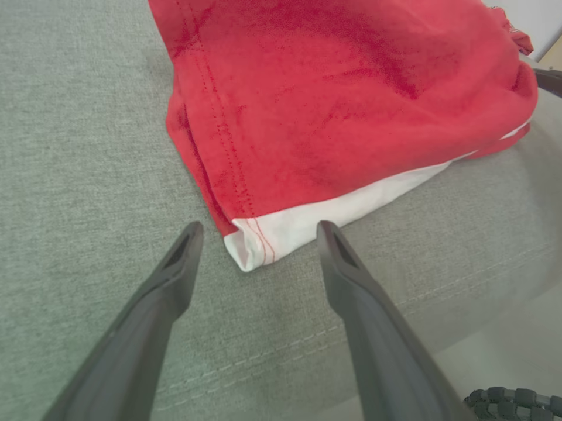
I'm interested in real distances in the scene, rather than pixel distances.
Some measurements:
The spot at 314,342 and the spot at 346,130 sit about 113 mm from each other.
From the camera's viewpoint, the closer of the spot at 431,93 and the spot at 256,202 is the spot at 256,202.
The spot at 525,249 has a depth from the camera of 210 mm.
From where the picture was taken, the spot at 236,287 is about 128 mm away.
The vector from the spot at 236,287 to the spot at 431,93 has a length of 171 mm.
